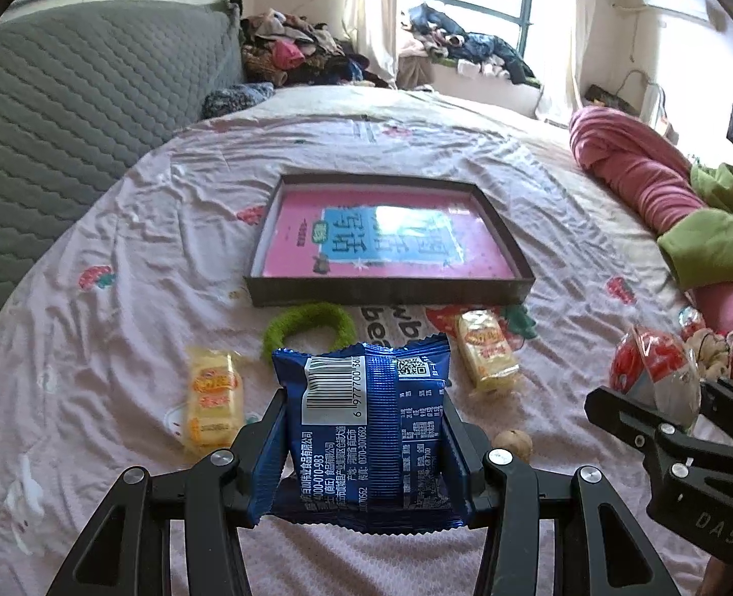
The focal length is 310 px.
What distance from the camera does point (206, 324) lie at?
0.895 ft

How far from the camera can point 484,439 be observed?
0.283 feet

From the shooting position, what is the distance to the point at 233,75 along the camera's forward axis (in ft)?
3.75

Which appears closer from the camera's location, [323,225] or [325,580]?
[325,580]

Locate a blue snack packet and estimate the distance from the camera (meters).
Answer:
[364, 424], 0.097 meters

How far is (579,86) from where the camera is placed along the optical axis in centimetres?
180.1

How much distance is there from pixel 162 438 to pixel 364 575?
0.573 feet

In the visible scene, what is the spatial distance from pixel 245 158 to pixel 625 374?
63.6 cm

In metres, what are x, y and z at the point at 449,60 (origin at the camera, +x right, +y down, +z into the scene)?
(0.698, -2.031, 2.052)

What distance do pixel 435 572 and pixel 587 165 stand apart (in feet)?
3.40

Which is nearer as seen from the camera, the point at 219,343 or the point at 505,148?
the point at 219,343

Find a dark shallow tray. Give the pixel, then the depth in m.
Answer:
(390, 294), 0.306 m

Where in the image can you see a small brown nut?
(512, 443)

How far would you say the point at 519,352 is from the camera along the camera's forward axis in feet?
0.89

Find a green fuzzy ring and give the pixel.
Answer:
(308, 322)

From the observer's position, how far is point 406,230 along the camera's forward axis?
398 millimetres

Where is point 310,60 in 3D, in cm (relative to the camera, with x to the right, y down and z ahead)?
(-30.6, -133.8, 138.3)

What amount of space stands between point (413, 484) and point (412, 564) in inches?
4.51

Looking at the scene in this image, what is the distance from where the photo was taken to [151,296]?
0.949ft

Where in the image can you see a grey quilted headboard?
(64,119)

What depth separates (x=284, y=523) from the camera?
6.23 inches

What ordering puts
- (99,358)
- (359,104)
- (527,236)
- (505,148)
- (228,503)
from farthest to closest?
1. (359,104)
2. (505,148)
3. (527,236)
4. (99,358)
5. (228,503)
